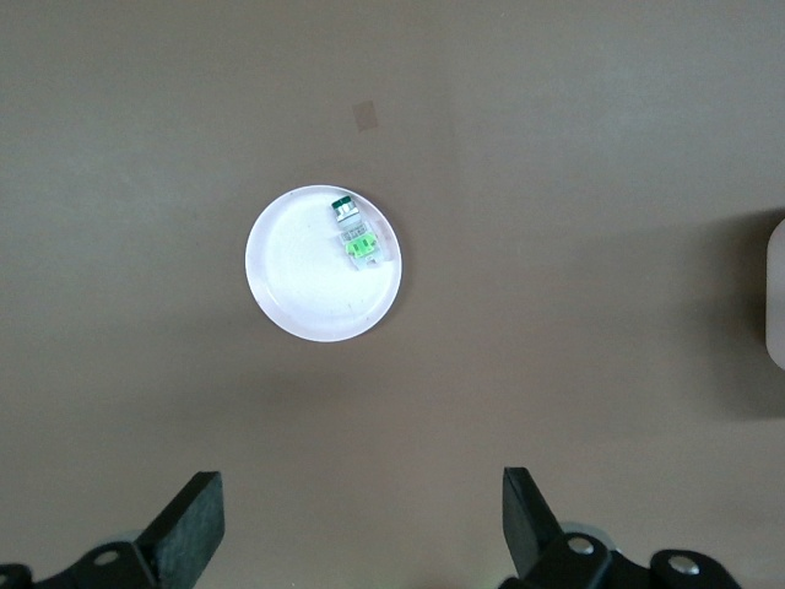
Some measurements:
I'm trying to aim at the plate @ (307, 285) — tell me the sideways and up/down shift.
3.9 in left, then 1.7 in up
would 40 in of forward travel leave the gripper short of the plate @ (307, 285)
no
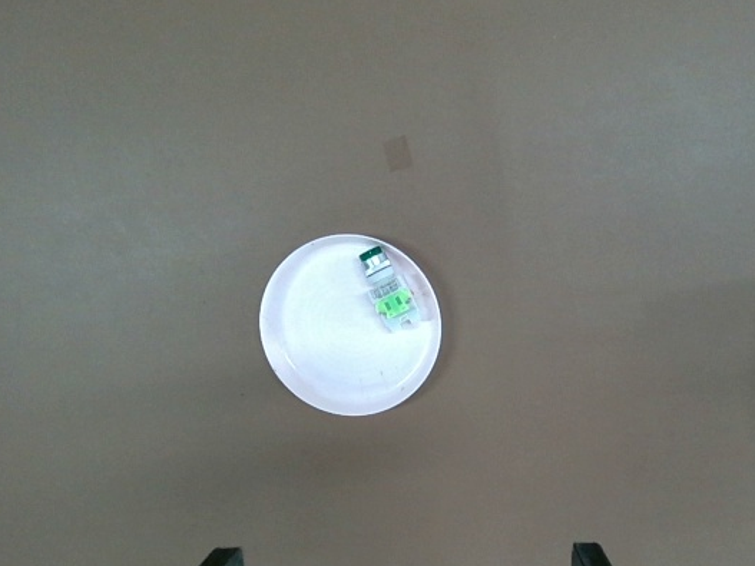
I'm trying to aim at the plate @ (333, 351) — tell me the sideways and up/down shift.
4.3 in left, then 0.8 in up
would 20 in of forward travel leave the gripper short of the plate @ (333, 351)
no
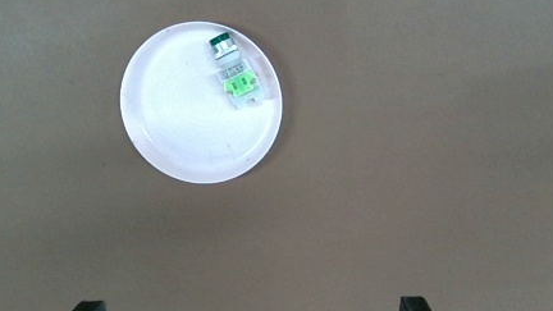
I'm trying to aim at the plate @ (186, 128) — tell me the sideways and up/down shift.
4.3 in left, then 0.7 in up
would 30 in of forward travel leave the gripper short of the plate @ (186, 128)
no
